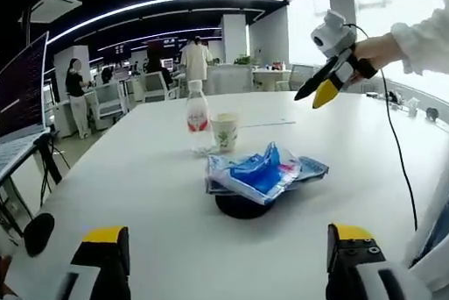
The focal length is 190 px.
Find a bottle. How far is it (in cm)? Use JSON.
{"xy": [198, 108], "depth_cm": 39.5}
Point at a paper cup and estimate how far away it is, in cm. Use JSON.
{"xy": [225, 122], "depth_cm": 41.7}
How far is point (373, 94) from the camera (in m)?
1.23
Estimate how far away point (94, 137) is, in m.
2.78
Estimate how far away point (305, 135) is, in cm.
52.3
